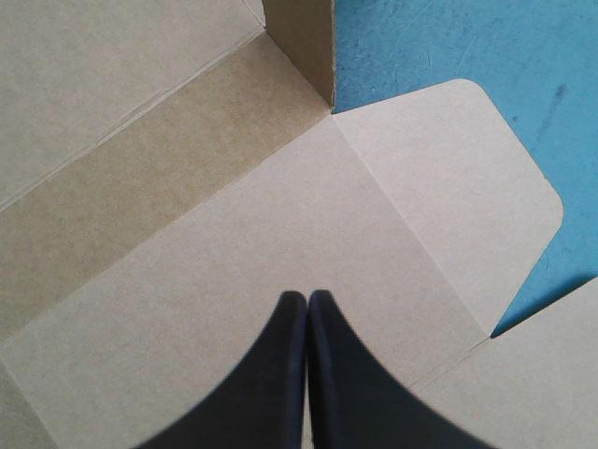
For the fingers to line up with the teal-green cover at x=448, y=47, the hand should shift 4 inches to the right.
The range from the camera to the teal-green cover at x=448, y=47 is 13 inches.
In the gripper's frame, the teal-green cover at x=448, y=47 sits relative to its pointing line, up or down, at 2 inches up.
